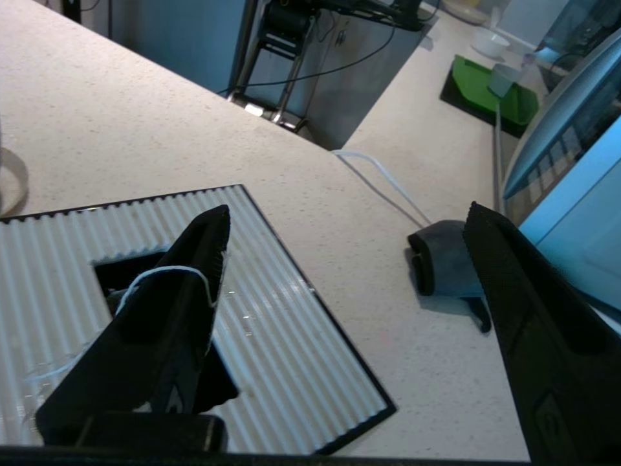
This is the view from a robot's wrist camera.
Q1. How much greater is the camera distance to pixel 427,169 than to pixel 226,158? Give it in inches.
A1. 5.7 inches

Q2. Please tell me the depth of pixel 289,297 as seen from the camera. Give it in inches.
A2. 7.3 inches

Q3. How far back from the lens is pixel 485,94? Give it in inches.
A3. 37.2 inches

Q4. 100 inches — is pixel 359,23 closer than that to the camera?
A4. yes

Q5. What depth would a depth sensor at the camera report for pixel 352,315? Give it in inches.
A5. 15.0 inches

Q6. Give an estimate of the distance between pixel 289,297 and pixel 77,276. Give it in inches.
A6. 3.4 inches

